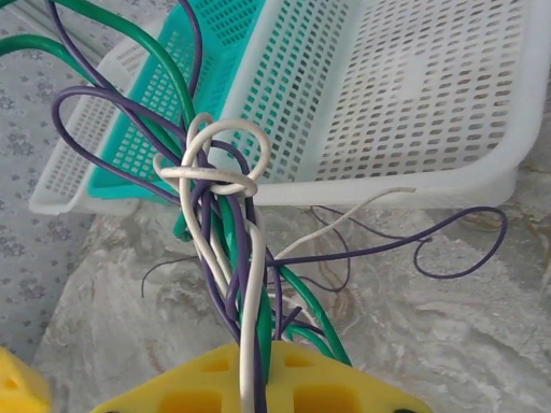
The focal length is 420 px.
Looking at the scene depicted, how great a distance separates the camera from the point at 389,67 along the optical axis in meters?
0.43

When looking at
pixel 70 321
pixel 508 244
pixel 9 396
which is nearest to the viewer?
pixel 9 396

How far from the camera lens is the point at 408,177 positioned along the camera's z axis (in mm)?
236

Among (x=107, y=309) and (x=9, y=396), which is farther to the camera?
(x=107, y=309)

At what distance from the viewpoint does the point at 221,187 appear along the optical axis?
0.08m

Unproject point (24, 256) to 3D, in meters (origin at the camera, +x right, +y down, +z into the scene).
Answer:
(-0.456, 0.091, 0.733)

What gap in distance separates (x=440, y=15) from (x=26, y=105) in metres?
0.71

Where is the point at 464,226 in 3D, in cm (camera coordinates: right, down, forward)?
(13.8, 1.5, 31.5)

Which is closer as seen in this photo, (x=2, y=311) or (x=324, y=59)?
(x=324, y=59)

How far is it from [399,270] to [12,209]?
27.26 inches

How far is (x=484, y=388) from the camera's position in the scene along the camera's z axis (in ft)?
0.86

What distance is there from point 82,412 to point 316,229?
0.39 meters

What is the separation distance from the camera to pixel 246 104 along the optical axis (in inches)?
16.01

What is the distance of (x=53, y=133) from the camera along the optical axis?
78.5 cm

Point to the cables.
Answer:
[217,183]

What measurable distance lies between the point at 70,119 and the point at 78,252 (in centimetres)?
25.8

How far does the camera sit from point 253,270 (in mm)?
73

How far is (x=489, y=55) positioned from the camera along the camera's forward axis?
357 mm
